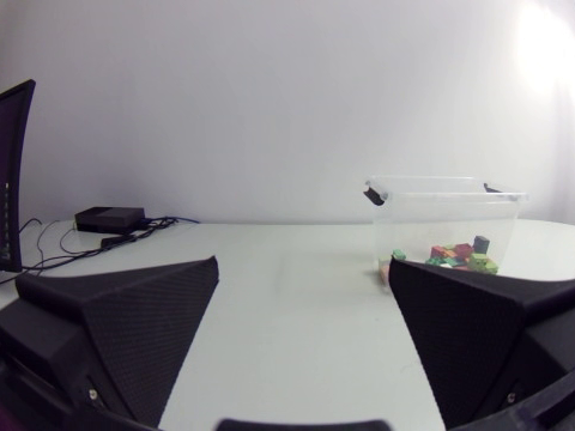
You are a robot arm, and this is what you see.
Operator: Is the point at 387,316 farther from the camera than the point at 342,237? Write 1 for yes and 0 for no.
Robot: 0
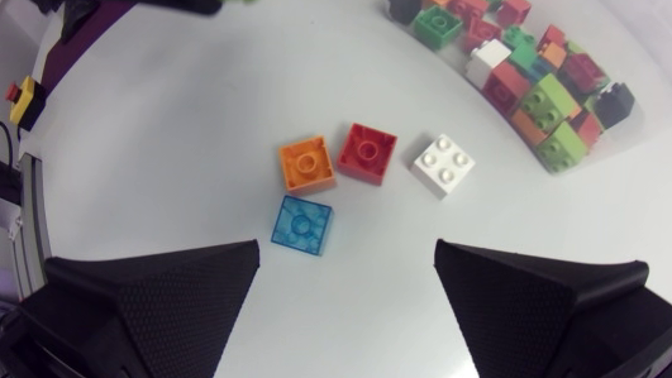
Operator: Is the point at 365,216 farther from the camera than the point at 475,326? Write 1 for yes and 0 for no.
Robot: 1
